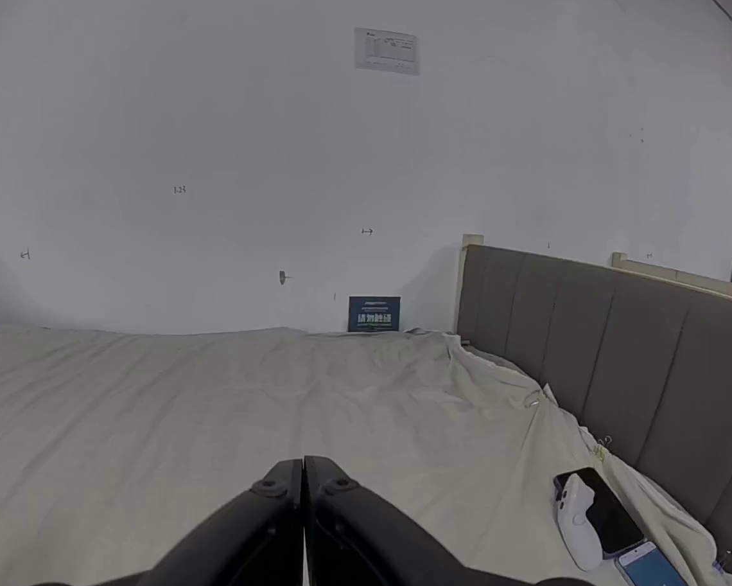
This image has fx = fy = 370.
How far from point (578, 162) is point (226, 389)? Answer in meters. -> That's roughly 1.518 m.
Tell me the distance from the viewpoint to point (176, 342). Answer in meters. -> Close to 0.961 m.
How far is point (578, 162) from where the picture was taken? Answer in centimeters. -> Estimated at 130.7 cm.
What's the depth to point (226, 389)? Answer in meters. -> It's 0.705 m away.
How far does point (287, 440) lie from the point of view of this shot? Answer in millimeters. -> It's about 548 mm away.
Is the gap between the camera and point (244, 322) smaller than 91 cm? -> No
